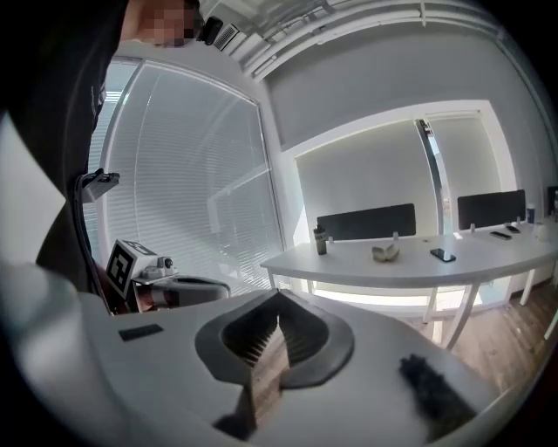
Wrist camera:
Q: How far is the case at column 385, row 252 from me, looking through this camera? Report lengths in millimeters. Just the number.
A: 613
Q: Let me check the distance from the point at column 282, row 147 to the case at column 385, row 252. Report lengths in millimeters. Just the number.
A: 1369
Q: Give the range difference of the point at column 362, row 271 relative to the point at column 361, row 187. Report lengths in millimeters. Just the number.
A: -533
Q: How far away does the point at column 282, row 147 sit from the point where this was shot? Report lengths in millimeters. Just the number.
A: 1346
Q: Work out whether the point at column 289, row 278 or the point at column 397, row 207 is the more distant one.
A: point at column 289, row 278
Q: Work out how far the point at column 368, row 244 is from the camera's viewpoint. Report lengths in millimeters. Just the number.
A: 864
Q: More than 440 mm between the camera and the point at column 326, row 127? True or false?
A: true
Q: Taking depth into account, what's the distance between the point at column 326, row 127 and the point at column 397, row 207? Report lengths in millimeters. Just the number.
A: 924
